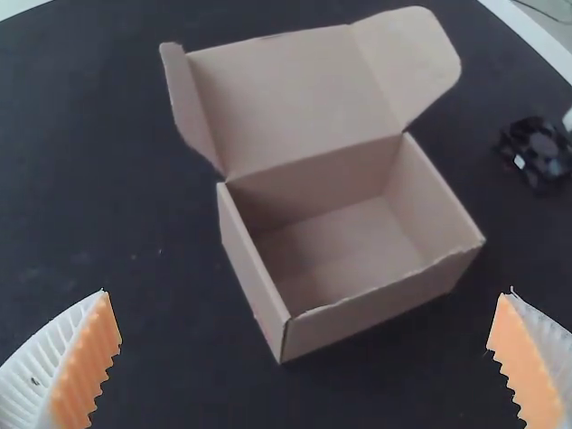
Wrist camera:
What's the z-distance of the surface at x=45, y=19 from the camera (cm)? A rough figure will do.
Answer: 69cm
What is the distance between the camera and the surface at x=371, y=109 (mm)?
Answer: 430mm
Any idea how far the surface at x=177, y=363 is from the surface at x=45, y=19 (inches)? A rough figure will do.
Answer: 26in
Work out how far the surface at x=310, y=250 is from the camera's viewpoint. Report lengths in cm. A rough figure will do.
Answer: 45cm
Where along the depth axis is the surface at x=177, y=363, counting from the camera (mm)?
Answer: 381mm
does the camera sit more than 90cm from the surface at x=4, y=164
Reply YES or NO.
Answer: NO
